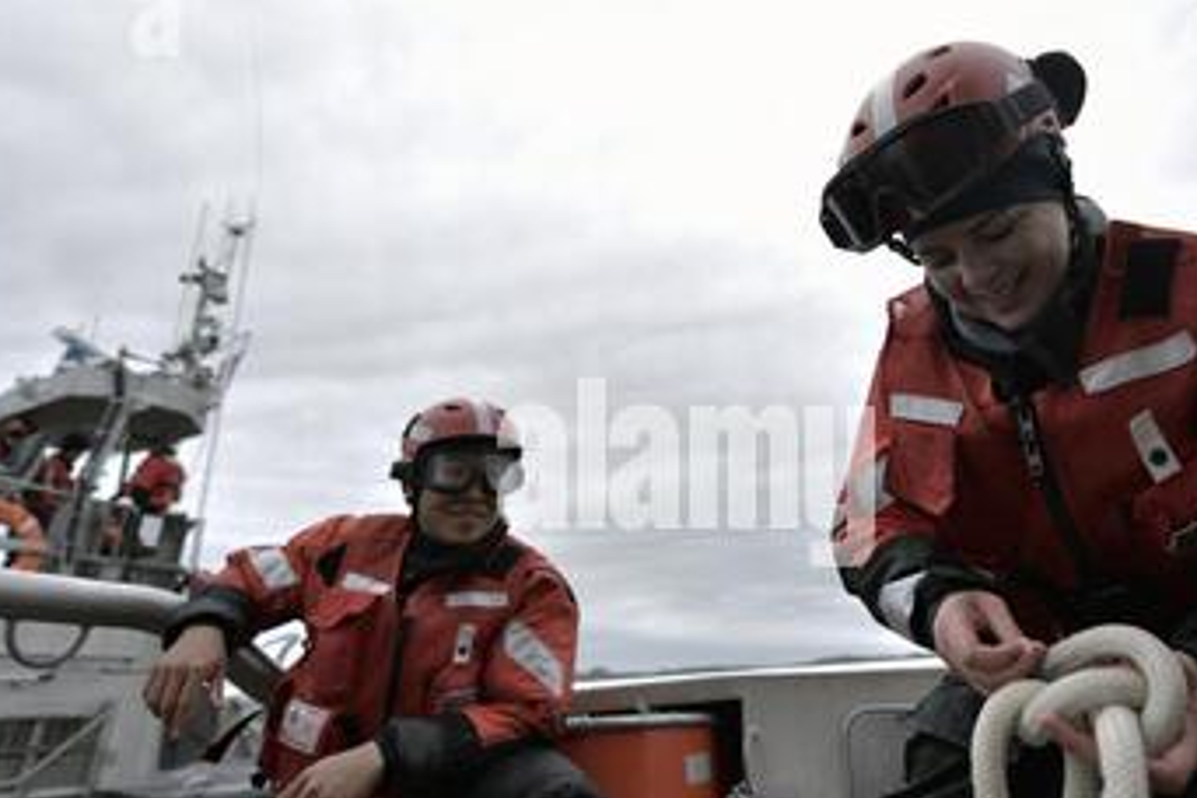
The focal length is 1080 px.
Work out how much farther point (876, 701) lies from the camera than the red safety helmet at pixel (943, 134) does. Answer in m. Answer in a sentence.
From the viewpoint, point (876, 701) is farther than the red safety helmet at pixel (943, 134) by approximately 0.94 metres.
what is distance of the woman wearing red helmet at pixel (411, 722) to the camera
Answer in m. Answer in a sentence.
From the viewpoint of this photo, the woman wearing red helmet at pixel (411, 722) is 1.89 metres away.
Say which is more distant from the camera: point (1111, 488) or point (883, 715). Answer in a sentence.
Comparing point (883, 715) and point (1111, 488), the more distant object is point (883, 715).
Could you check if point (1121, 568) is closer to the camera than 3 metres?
Yes.
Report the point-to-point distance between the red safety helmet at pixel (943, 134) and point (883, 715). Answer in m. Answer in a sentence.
The distance from the red safety helmet at pixel (943, 134) to point (883, 715) is 1.30 metres.
